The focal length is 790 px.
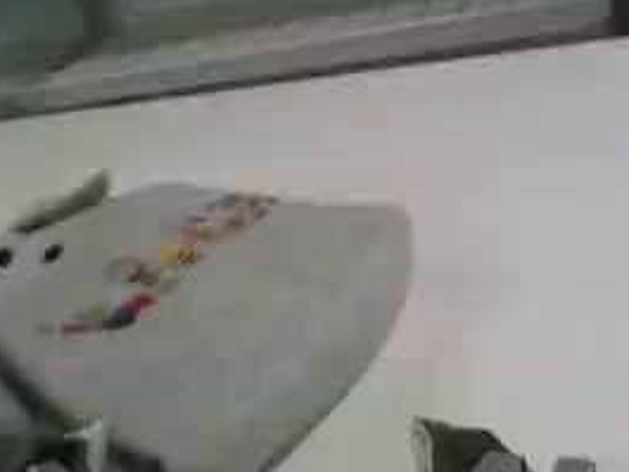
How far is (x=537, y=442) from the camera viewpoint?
27.9 centimetres

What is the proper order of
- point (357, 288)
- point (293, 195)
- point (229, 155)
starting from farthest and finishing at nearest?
1. point (229, 155)
2. point (293, 195)
3. point (357, 288)

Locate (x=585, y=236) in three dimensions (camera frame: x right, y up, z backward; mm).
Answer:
(129, -1, -392)

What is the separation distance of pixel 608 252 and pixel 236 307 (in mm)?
178

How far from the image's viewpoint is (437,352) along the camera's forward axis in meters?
0.335

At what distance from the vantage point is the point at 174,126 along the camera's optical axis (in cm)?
69.7

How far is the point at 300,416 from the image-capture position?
29.5cm

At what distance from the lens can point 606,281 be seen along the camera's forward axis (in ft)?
1.167

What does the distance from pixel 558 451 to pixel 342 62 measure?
0.886 meters

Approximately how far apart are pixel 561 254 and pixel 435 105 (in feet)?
0.793

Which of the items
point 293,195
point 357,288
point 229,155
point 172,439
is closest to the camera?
point 172,439

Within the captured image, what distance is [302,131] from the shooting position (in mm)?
611

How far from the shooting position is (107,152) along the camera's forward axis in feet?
2.226

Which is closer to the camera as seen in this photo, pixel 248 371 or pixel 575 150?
pixel 248 371

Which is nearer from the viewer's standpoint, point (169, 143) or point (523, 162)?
point (523, 162)

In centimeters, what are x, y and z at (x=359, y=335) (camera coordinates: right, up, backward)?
(1.8, -4.2, -33.0)

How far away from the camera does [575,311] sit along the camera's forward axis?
341 mm

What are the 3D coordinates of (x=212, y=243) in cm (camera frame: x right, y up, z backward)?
(-4.8, -0.4, -36.5)

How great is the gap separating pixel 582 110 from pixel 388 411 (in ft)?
0.992

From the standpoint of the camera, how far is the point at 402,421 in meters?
0.301

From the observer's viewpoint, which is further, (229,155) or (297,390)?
(229,155)

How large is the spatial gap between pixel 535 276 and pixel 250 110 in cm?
37.7

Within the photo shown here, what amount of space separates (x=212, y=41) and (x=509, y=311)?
3.329 ft
